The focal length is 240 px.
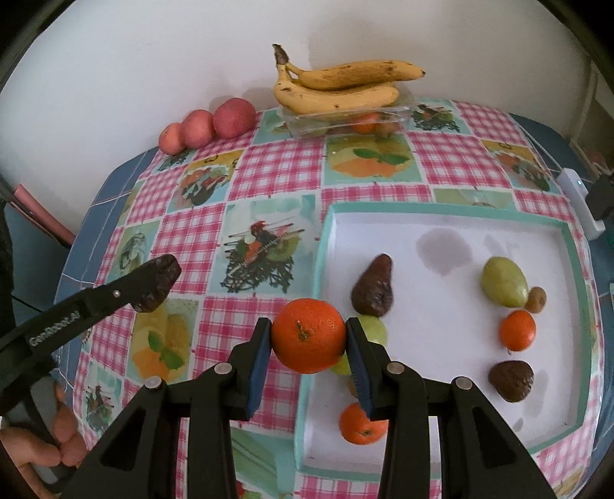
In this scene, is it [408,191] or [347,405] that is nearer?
[347,405]

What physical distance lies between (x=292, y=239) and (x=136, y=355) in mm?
247

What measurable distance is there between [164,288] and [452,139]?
39.4 centimetres

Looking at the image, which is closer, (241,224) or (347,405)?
(347,405)

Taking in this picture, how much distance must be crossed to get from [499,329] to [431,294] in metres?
0.078

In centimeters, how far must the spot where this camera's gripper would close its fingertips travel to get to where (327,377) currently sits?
7.5

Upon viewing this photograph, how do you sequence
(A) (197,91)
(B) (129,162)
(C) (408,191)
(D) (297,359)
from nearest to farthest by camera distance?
(D) (297,359), (C) (408,191), (A) (197,91), (B) (129,162)

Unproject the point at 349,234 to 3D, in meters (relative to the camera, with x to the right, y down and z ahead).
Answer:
(0.042, -0.029, 0.227)

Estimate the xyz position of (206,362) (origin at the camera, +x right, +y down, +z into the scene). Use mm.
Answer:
(-99, 99, 207)

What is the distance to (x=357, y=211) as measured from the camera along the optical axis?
8.54 inches

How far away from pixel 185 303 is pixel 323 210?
186mm

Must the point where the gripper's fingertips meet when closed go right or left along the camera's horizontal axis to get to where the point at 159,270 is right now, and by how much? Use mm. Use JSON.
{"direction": "left", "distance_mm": 109}

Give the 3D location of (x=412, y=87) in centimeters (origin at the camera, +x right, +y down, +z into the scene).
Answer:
(19.5, -32.3, 30.9)

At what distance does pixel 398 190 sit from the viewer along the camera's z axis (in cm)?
23.2

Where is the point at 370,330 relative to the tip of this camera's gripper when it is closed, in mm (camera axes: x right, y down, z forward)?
(44, 9, 26)

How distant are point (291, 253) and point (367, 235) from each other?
7.8 cm

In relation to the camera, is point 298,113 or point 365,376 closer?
point 365,376

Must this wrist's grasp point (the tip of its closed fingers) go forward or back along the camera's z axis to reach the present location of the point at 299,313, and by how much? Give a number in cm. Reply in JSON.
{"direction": "back", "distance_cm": 1.9}

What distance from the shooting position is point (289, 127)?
0.282 metres

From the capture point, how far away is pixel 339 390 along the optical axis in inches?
6.67

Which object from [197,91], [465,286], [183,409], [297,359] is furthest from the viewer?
[197,91]

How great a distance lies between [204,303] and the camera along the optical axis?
0.236 m

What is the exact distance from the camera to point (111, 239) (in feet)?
1.138

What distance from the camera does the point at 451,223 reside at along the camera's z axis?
0.201 m

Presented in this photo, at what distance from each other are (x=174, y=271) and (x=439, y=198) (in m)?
0.262

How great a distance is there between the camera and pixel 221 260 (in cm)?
25.5

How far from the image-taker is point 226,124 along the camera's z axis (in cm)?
33.5
